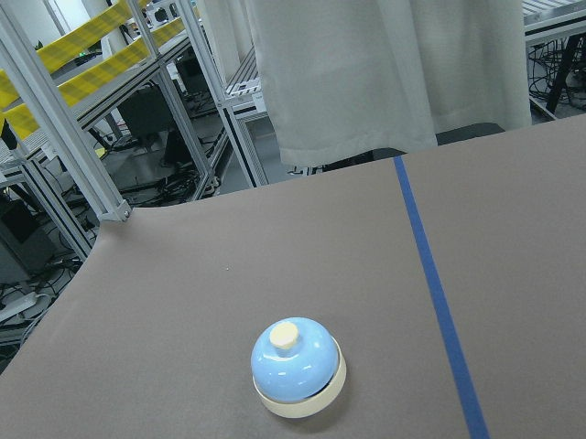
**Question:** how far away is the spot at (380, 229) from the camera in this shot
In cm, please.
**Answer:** 42.2 cm

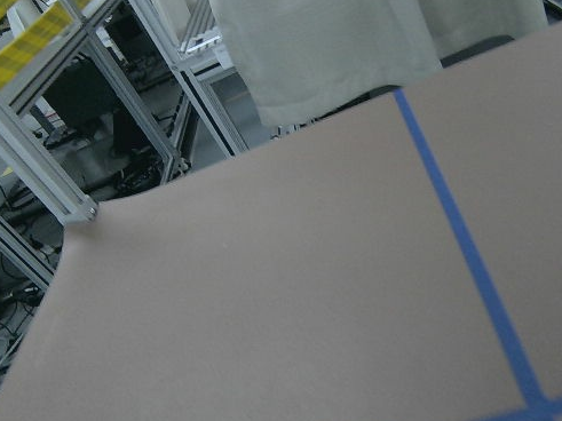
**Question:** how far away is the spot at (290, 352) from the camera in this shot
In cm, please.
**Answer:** 35.7 cm

